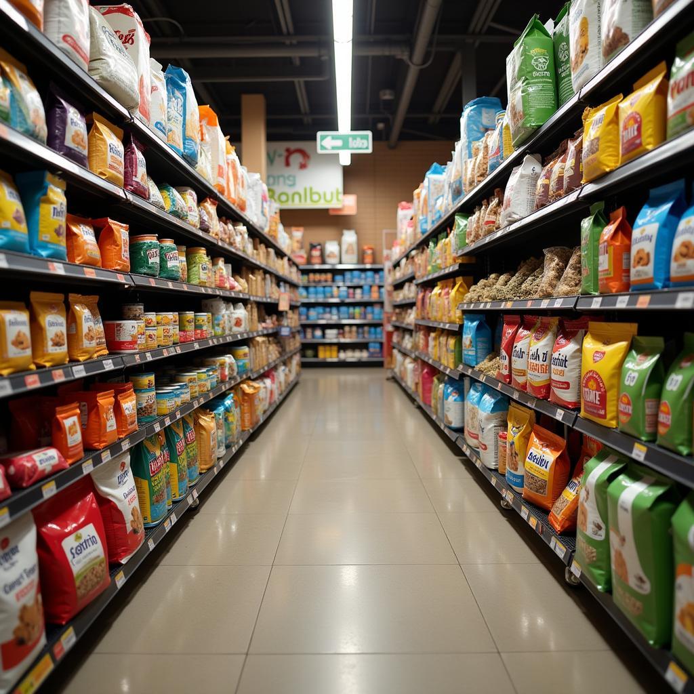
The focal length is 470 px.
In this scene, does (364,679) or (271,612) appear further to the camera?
(271,612)

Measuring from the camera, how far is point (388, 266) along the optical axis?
9312mm

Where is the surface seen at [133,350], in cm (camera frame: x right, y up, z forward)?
(-96, -1, 211)

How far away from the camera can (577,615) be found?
174cm

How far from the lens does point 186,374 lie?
282 centimetres

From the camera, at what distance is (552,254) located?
235 cm

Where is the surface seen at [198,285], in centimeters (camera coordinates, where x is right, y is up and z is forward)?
(-93, 39, 295)

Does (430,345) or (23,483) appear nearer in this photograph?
(23,483)

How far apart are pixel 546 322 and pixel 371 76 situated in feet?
25.4

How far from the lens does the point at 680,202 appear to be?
1389 millimetres

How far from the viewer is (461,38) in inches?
263

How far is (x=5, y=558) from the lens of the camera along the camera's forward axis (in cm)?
122

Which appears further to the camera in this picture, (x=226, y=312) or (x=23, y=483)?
(x=226, y=312)

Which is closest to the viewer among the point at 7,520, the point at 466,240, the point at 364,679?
the point at 7,520

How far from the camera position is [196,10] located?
6.50 m

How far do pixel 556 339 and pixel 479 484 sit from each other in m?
1.43

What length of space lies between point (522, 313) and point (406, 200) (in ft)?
28.5

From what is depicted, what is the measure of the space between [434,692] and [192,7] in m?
7.96

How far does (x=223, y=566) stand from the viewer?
214cm

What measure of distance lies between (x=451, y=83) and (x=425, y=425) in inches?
256

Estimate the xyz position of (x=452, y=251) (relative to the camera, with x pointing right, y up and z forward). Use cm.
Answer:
(87, 79, 387)

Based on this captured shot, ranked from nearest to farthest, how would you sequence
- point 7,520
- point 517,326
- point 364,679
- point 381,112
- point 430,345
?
point 7,520
point 364,679
point 517,326
point 430,345
point 381,112

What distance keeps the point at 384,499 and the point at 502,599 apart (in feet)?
3.75
